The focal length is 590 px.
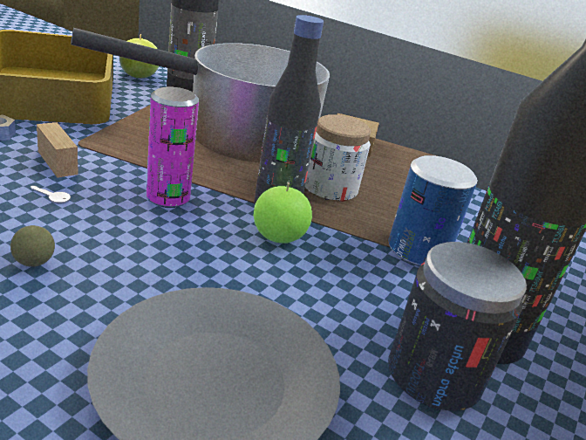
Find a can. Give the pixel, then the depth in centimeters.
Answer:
[171,146], 66.0 centimeters

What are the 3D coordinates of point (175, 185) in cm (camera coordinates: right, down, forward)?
(-13.7, -4.0, 68.8)

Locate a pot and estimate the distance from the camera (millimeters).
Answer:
(219, 94), 810 millimeters

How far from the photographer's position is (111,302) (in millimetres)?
546

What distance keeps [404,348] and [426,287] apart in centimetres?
6.3

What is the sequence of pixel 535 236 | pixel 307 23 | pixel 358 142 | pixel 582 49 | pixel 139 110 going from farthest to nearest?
1. pixel 139 110
2. pixel 358 142
3. pixel 307 23
4. pixel 535 236
5. pixel 582 49

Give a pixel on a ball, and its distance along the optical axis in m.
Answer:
(32, 245), 0.547 m

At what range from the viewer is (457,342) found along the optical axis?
45.8cm

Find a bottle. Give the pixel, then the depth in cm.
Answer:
(558,168), 46.4 cm

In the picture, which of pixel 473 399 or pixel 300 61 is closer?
pixel 473 399

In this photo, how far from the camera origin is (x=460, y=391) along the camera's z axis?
1.585ft

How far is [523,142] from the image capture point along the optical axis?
478 millimetres

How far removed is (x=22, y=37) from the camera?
3.247 ft

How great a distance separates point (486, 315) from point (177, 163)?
38.3cm

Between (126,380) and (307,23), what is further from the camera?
(307,23)

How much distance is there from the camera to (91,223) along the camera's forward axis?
2.131ft

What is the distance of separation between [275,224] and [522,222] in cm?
25.8

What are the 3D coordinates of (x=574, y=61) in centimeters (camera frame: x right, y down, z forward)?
(21.5, -12.1, 45.8)

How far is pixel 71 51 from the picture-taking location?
1020 millimetres

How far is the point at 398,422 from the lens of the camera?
48.2 centimetres

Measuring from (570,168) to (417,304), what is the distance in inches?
6.21
